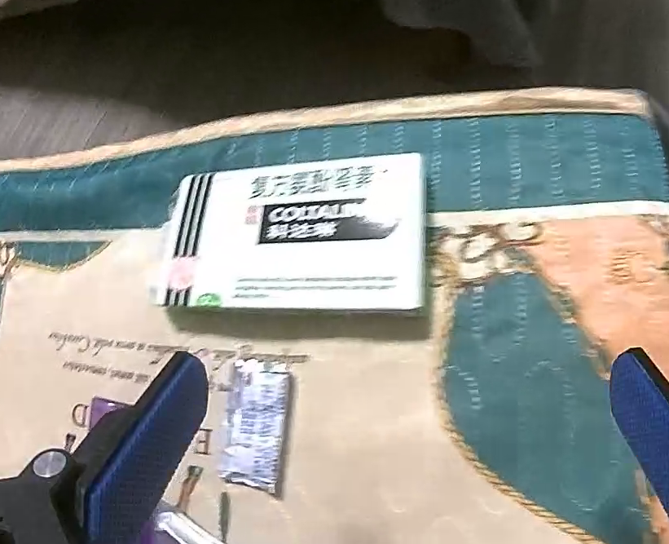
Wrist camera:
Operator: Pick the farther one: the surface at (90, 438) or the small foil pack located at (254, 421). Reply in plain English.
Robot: I think the small foil pack located at (254, 421).
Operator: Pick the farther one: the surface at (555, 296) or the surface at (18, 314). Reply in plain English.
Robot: I think the surface at (18, 314).
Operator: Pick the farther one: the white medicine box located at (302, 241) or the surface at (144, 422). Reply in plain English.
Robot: I think the white medicine box located at (302, 241).
